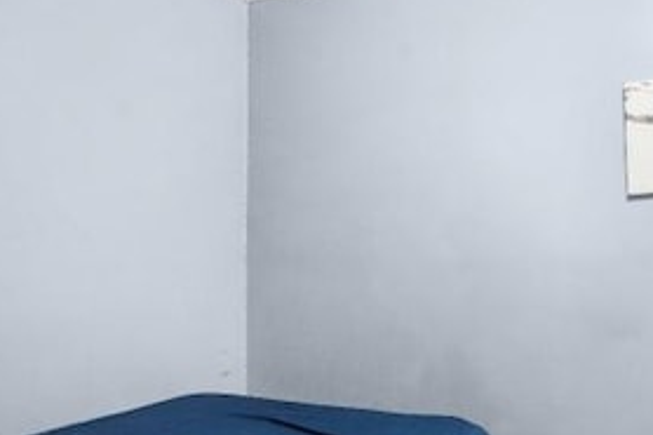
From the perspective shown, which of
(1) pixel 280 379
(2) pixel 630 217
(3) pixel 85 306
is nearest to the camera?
(2) pixel 630 217

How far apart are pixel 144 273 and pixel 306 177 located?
800 mm

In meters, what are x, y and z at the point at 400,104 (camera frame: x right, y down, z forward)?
(0.34, -0.48, 2.81)

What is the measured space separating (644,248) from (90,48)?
2.19 meters

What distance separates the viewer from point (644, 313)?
2.12 metres

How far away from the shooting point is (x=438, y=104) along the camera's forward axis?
2.70 meters

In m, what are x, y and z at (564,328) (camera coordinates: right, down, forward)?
(0.91, 0.42, 2.29)

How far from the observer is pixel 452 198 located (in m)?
2.62

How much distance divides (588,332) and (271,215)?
1601mm

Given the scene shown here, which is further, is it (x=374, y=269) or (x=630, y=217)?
(x=374, y=269)

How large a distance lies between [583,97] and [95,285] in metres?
1.98

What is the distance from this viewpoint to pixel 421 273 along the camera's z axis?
2679mm

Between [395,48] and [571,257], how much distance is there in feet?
3.93

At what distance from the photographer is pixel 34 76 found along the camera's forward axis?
8.28 ft

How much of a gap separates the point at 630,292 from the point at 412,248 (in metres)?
0.93

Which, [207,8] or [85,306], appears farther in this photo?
[207,8]

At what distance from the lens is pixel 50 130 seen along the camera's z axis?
256cm

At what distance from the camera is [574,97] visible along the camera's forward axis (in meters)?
2.34

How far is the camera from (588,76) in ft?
7.59

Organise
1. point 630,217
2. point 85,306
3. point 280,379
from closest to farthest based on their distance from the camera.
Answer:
point 630,217 < point 85,306 < point 280,379

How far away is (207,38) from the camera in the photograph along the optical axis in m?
3.16

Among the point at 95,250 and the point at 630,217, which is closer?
the point at 630,217

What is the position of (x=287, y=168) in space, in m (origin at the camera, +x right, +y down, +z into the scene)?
(-0.14, -0.22, 3.15)
